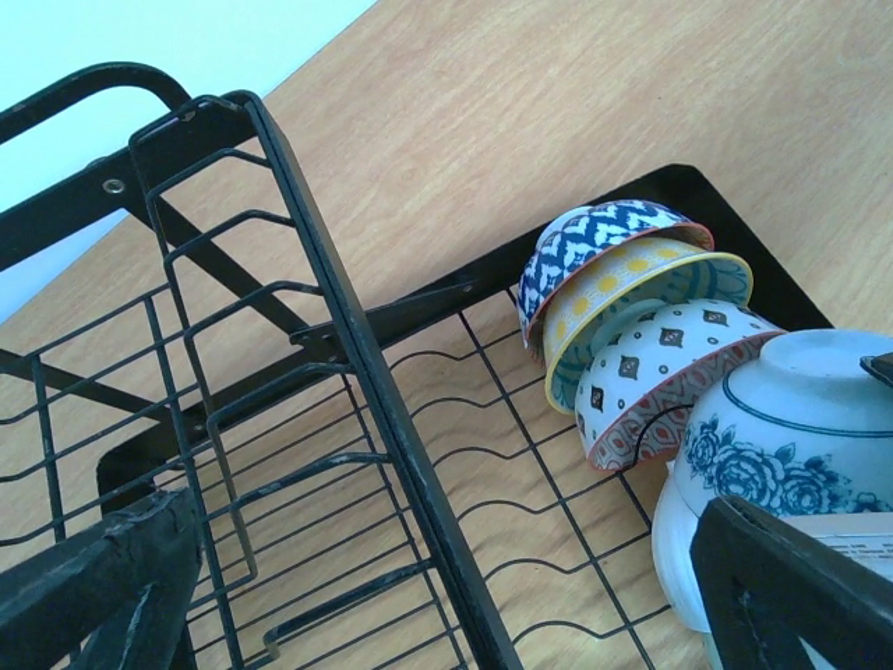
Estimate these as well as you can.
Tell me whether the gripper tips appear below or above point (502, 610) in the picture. above
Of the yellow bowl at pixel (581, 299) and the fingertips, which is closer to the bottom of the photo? the fingertips
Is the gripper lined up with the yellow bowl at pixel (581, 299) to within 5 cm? no
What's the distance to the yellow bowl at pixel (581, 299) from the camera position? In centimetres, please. around 26.5 cm
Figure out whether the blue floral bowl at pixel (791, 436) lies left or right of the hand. right
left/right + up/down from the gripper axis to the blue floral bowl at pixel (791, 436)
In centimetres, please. right: 11.8 cm / down: 4.1 cm
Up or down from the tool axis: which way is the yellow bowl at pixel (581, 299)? down
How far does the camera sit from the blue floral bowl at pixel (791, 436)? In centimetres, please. around 18.6 cm
